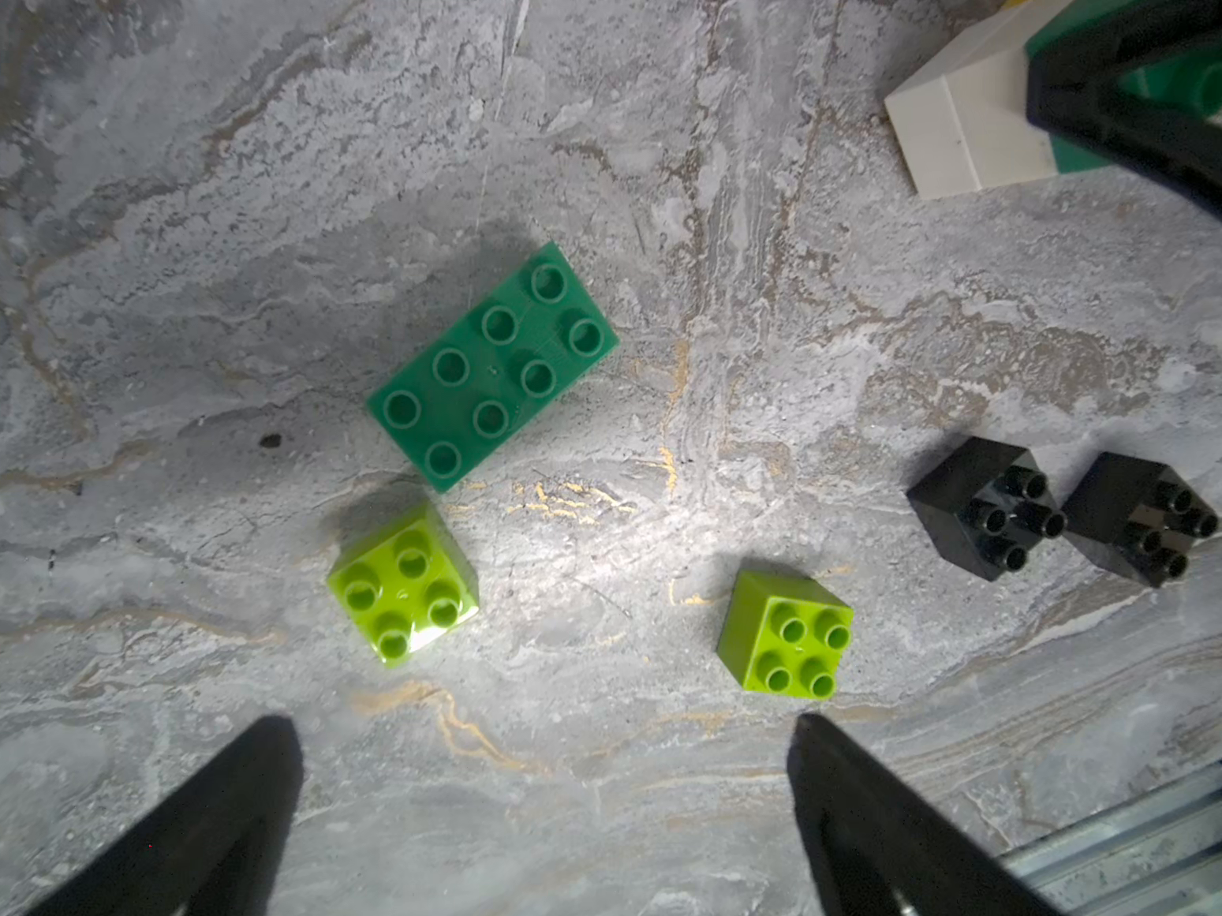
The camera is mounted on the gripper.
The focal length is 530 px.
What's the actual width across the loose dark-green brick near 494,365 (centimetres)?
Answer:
3.0 centimetres
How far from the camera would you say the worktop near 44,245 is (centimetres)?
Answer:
13.3 centimetres
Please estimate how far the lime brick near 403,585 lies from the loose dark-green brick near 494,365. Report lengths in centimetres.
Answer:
6.1 centimetres
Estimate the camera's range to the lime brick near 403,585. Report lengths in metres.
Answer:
0.145 metres
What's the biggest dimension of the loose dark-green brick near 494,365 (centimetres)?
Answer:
6.0 centimetres
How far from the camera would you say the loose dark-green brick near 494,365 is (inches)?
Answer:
5.4 inches
